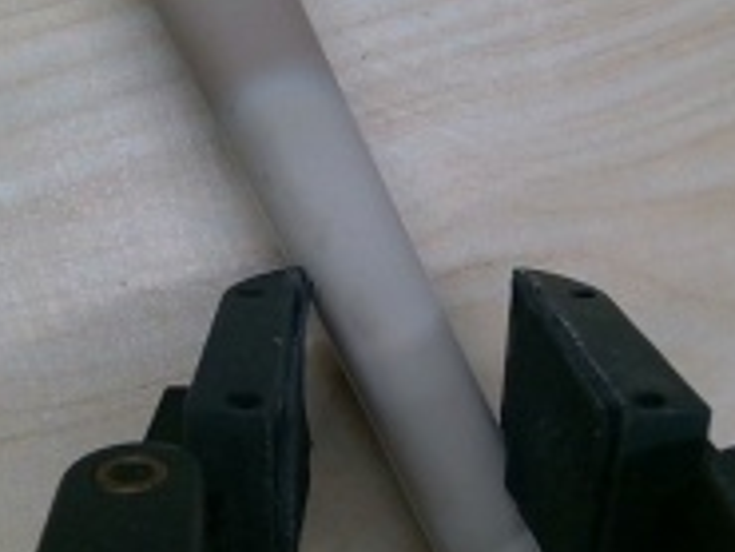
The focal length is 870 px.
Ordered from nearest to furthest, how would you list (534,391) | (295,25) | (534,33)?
(534,391)
(295,25)
(534,33)

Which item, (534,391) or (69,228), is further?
(69,228)

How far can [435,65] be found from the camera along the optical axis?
5.06 inches

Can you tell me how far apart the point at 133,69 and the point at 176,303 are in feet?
0.115

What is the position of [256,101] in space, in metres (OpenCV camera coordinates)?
(-0.014, -0.021, 0.107)

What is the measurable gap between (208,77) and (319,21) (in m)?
0.025

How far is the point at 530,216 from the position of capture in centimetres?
12.4

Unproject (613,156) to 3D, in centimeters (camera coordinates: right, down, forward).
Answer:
(3.6, -1.7, 12.7)

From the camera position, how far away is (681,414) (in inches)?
2.83

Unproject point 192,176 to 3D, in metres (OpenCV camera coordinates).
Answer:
(-0.025, -0.014, 0.123)

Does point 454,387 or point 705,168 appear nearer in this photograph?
point 454,387

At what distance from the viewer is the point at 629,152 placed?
0.418 ft

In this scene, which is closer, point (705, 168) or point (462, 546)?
point (462, 546)

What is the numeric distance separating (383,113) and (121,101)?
37 millimetres

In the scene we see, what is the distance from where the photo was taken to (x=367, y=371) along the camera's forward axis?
0.329 ft

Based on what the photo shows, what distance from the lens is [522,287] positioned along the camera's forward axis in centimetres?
9.6

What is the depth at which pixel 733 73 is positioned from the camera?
0.131 m

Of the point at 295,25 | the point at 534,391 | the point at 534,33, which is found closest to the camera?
the point at 534,391

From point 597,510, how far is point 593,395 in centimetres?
1.0

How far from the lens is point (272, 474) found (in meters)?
0.074

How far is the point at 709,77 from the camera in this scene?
0.429 feet
